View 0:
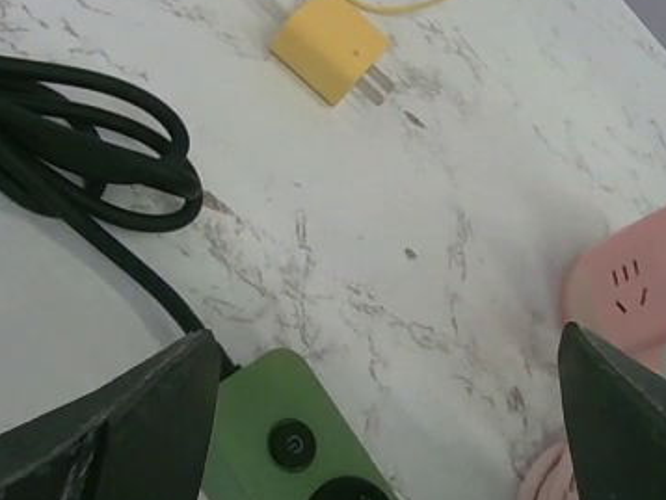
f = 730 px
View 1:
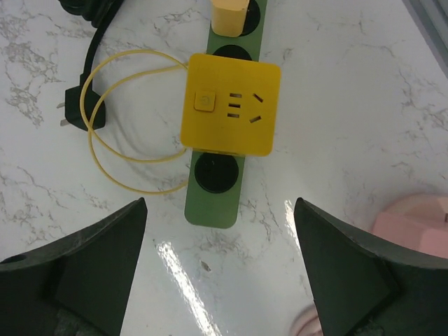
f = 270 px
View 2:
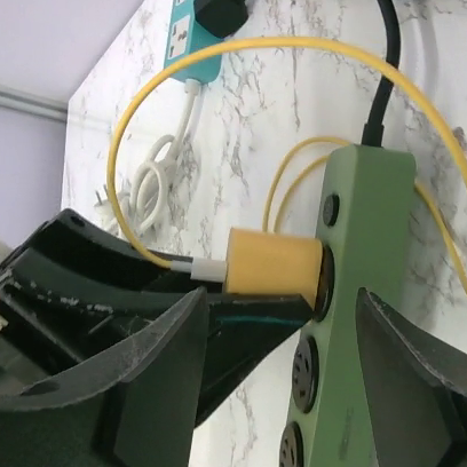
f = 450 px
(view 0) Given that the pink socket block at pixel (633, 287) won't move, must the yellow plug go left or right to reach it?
Right

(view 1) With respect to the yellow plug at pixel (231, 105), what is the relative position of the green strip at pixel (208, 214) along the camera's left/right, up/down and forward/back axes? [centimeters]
Left by 1.7 cm; down by 7.9 cm; forward by 6.3 cm

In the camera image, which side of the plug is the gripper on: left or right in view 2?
Right

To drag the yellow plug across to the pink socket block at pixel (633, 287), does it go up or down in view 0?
Down

